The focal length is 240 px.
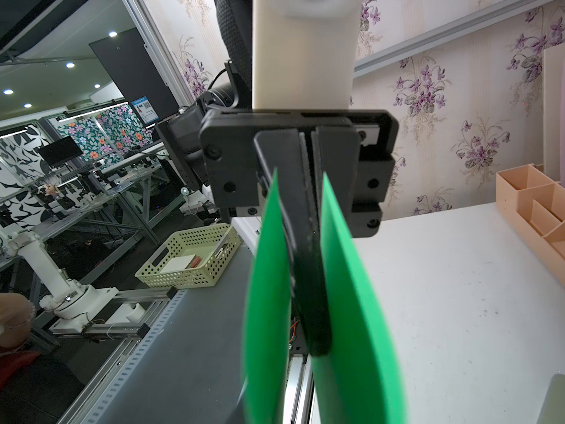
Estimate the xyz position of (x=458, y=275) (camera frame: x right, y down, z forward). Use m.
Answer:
(0.352, 0.119, 0.446)

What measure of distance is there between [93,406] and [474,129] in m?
1.06

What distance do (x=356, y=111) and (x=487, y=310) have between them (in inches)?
17.90

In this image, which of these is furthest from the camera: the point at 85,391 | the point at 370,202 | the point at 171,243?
the point at 171,243

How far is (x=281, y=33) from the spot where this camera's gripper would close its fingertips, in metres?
0.12

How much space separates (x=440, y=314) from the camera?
16.01 inches

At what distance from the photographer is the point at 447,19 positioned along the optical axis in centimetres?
45.1

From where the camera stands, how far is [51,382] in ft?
2.38

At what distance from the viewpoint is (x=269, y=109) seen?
12.1 cm

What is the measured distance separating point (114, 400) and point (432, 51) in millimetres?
993

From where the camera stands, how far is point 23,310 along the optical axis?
73.5 centimetres

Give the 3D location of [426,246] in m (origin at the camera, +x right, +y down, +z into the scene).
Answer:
(0.340, 0.077, 0.535)

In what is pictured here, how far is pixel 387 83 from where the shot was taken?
1.779 ft

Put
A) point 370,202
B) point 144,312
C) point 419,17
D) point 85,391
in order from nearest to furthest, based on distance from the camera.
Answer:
point 370,202, point 419,17, point 85,391, point 144,312

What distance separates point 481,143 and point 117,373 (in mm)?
1040

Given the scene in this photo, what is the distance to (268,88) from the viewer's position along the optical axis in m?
0.12

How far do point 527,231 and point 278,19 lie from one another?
593mm

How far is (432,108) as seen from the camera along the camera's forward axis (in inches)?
21.29

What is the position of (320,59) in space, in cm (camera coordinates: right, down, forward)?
(1.8, -6.6, 10.8)

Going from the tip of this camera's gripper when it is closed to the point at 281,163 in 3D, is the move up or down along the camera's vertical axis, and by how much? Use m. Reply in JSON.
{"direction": "up", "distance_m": 0.068}

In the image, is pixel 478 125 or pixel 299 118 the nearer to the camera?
pixel 299 118

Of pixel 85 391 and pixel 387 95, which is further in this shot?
pixel 85 391

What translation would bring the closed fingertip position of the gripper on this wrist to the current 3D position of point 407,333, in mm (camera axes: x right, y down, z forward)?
(214, 151, 312)

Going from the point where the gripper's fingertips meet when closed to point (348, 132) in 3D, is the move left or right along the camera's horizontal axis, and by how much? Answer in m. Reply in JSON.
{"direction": "right", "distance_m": 0.019}

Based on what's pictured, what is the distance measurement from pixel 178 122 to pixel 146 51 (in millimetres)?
538

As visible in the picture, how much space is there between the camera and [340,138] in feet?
0.32

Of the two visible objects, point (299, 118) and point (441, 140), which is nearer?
point (299, 118)
